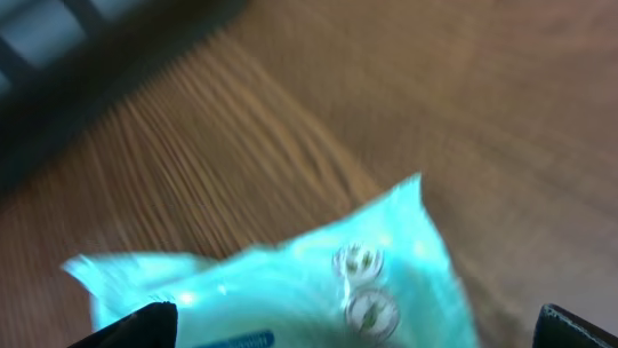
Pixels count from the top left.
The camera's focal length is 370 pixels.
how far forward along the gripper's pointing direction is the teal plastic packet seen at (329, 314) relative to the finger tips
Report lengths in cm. 0.7 cm.
